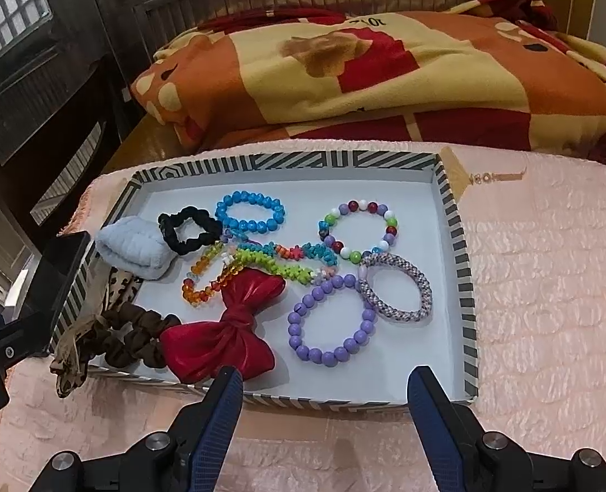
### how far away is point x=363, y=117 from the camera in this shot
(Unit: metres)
0.353 m.

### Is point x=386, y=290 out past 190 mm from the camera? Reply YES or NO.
YES.

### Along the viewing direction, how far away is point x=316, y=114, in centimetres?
34.7 cm.

